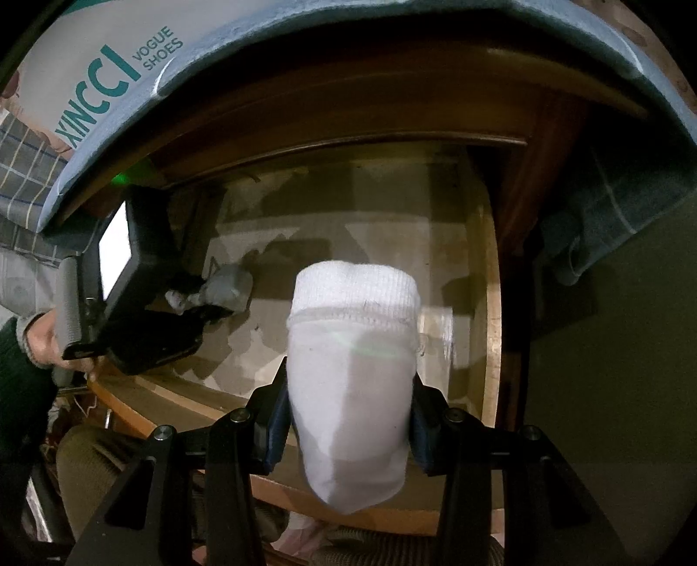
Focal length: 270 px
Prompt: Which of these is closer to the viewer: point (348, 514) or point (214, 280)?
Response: point (348, 514)

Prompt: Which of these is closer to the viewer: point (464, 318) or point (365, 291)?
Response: point (365, 291)

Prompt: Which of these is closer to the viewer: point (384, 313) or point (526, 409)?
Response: point (384, 313)

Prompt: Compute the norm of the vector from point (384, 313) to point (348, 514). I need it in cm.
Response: approx. 8.8 cm

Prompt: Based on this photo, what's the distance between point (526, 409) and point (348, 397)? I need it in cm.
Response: approx. 34.2 cm

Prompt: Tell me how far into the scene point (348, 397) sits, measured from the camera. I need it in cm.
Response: approx. 8.5 cm

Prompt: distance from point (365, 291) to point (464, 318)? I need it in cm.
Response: approx. 15.9 cm

